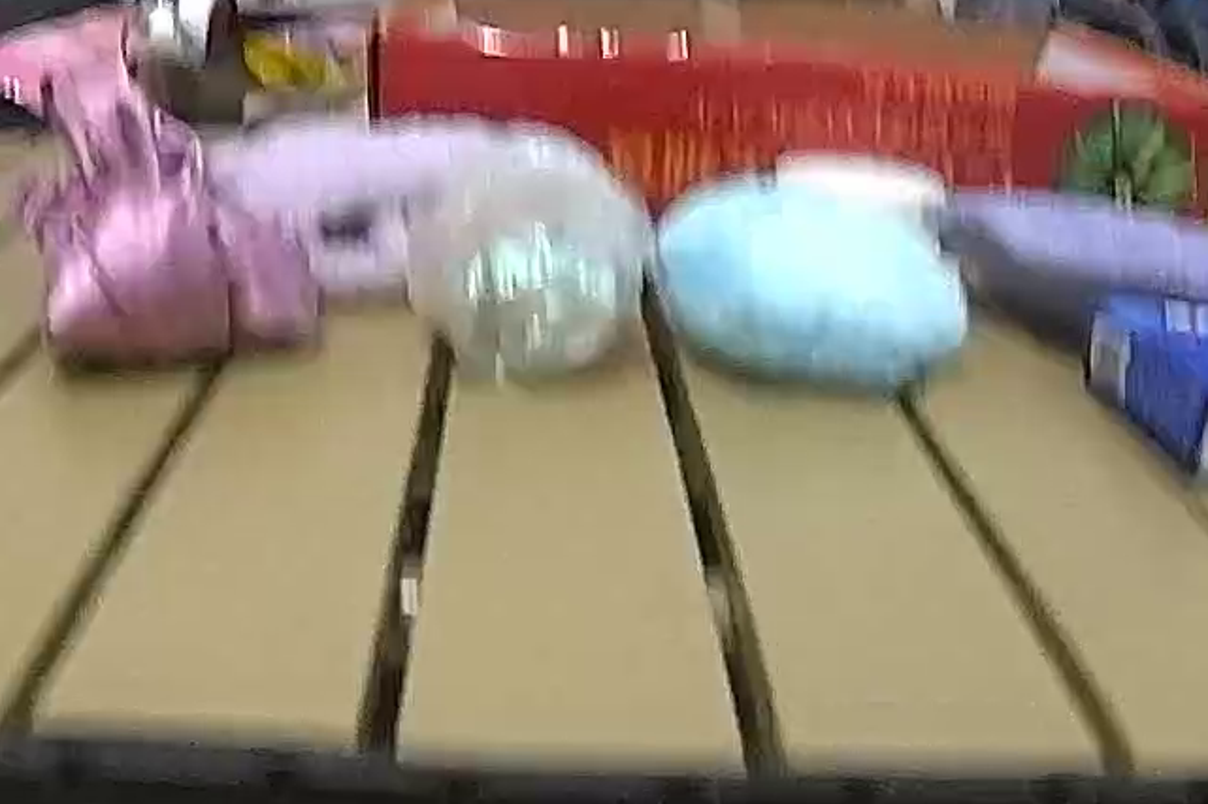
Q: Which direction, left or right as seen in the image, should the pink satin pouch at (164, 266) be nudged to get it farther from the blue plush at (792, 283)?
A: Left
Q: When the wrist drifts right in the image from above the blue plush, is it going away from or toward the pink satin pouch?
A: Away from
